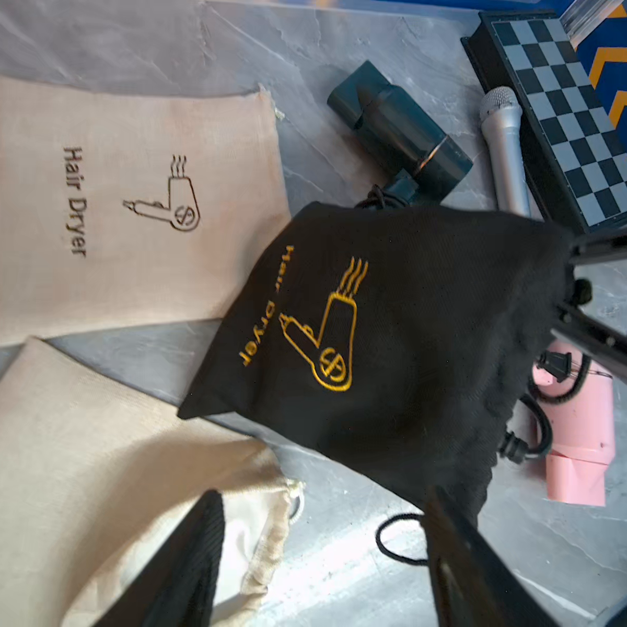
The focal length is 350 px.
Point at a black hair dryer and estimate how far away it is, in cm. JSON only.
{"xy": [426, 162], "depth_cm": 35.1}
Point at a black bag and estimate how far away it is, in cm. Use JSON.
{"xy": [380, 340], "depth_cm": 18.1}
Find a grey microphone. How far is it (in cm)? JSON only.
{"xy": [499, 105], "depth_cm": 43.1}
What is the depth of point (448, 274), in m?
0.157
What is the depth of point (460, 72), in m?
0.486
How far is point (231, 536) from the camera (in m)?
0.273
